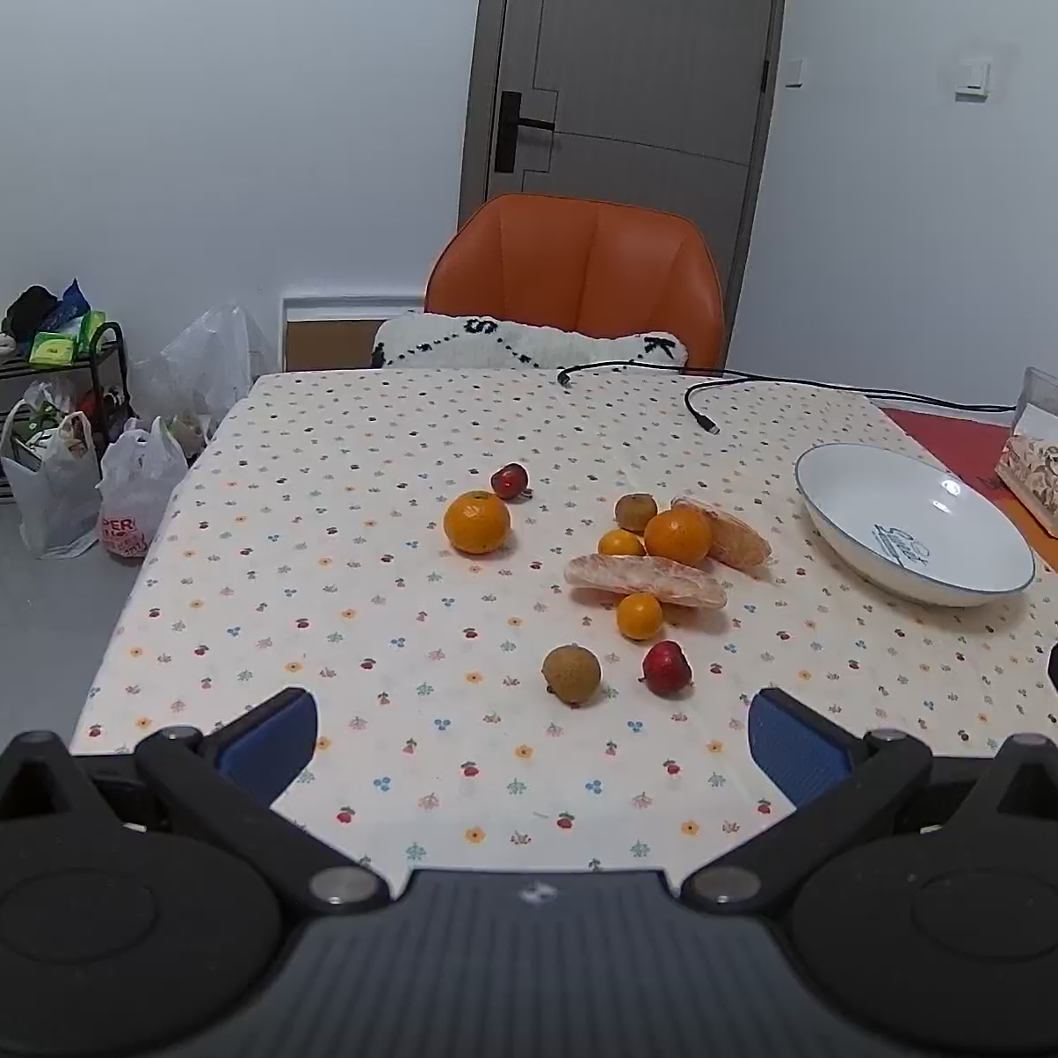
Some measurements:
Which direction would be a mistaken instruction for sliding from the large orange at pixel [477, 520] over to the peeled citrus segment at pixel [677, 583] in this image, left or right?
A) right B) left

B

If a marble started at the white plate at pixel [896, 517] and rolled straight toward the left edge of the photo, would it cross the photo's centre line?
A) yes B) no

A

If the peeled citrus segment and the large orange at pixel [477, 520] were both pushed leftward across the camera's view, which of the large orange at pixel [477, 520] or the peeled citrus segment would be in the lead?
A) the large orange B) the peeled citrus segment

A

